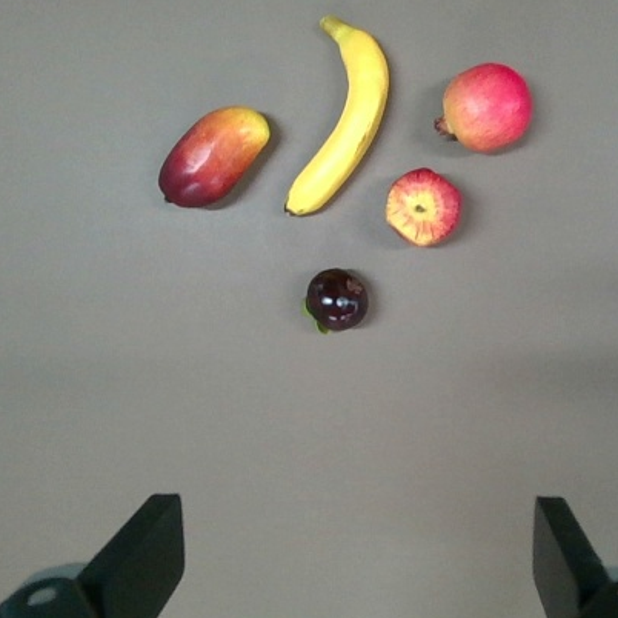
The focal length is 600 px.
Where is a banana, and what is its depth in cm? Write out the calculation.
Position in the image: (337, 157)
Opposite edges: (326, 202), (359, 30)
Apparent span = sqrt((359 - 326)**2 + (202 - 30)**2) = 175 px
True span ~ 16.2 cm
Depth = focal length * true span / apparent span = 600 * 16.2 / 175 = 55.5 cm
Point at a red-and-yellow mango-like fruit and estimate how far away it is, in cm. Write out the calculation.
Position in the image: (214, 152)
Opposite edges: (174, 201), (251, 109)
Apparent span = sqrt((251 - 174)**2 + (201 - 109)**2) = 120 px
True span ~ 11.6 cm
Depth = focal length * true span / apparent span = 600 * 11.6 / 120 = 58.0 cm
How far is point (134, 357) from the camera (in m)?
0.642
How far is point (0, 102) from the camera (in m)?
0.621
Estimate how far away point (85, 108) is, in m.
0.613
